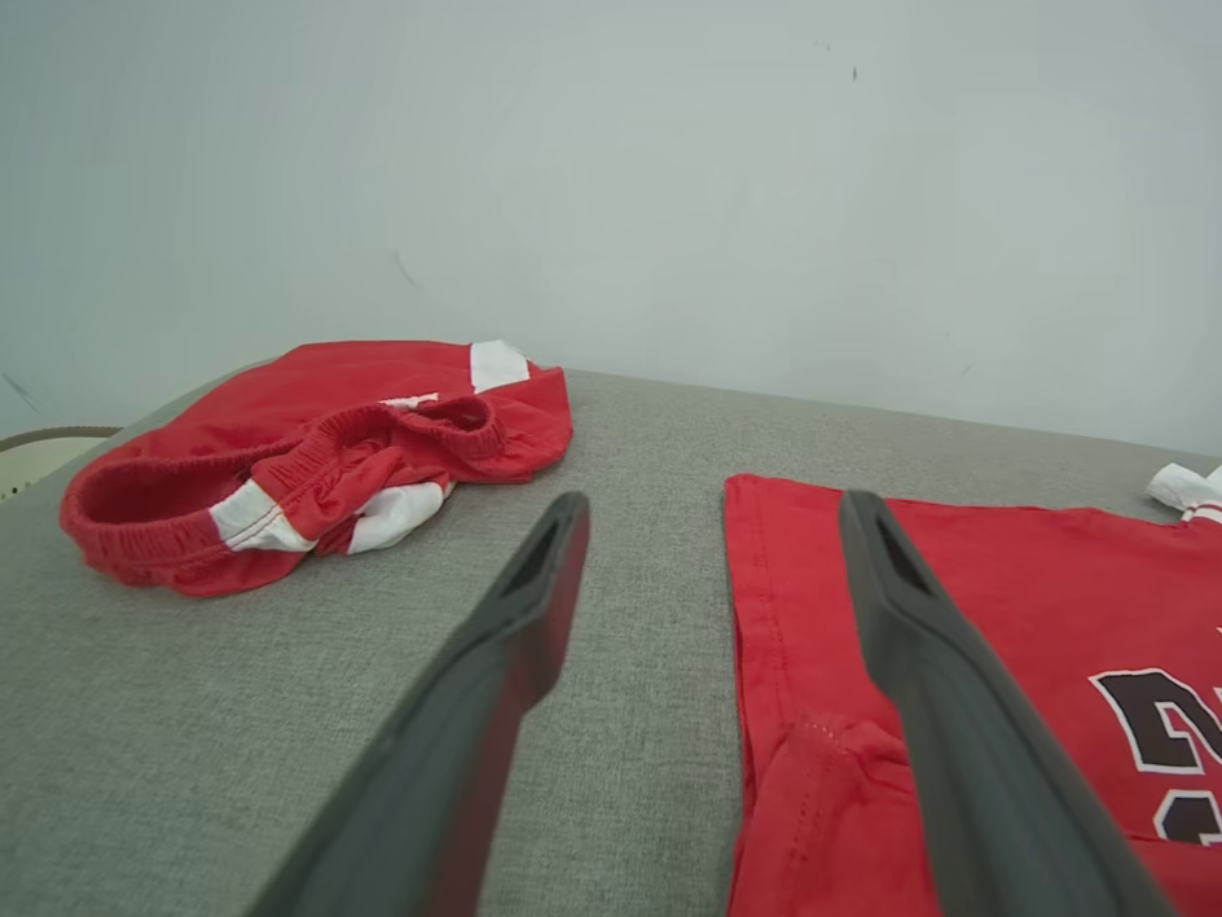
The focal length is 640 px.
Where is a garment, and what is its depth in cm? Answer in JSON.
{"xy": [312, 457], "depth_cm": 24.2}
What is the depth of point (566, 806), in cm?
18.1
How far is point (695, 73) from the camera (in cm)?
52.5
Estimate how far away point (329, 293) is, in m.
0.602
